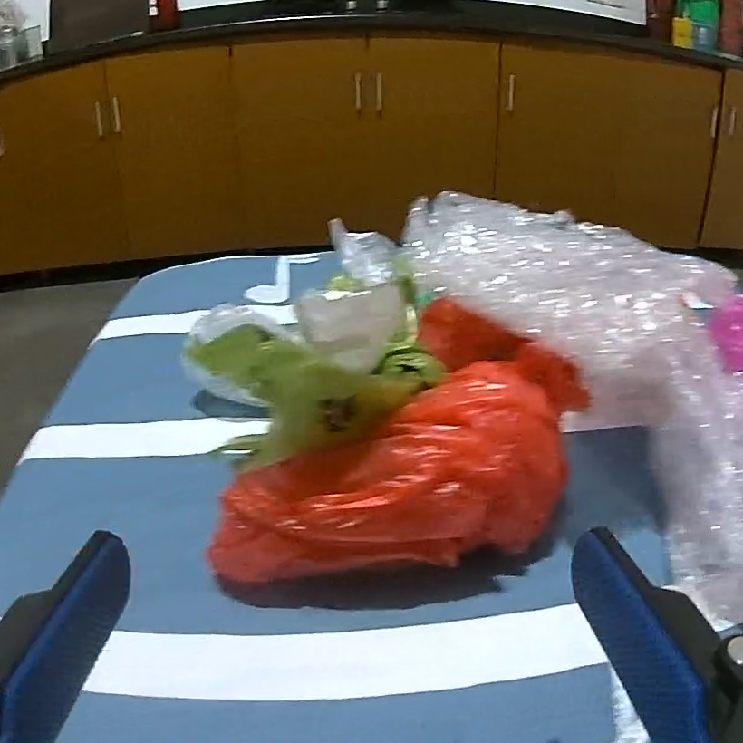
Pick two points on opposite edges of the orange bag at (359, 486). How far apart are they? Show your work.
Actual size ≈ 12.9 cm
Edge pixels: (221, 516), (560, 443)
Apparent size = √((560 - 221)² + (516 - 443)²) = 347 px
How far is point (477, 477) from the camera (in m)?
0.18
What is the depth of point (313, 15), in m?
1.28
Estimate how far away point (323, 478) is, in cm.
18.8
